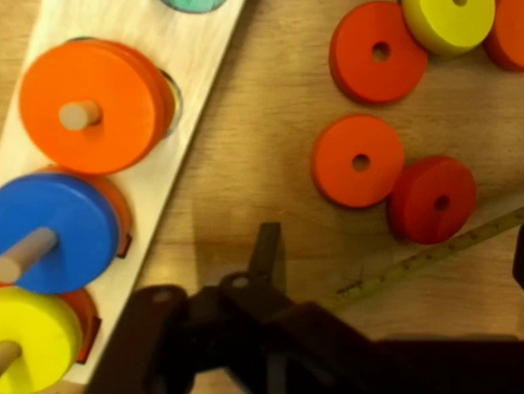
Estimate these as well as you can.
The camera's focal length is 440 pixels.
**Question:** Suppose the round red block near (427, 221) gets flicked horizontally so it leaves the picture as soon as possible. Does it go left or right?
A: right B: left
**Answer:** A: right

**Question:** Which half of the photo could be discarded by mistake without losing the round red block near (427, 221), left or right?
A: left B: right
**Answer:** A: left

**Question:** If this photo were flipped top-to-bottom, on which side would the pale wooden peg board near (158, 166) appear, right or left?
A: left B: right
**Answer:** A: left

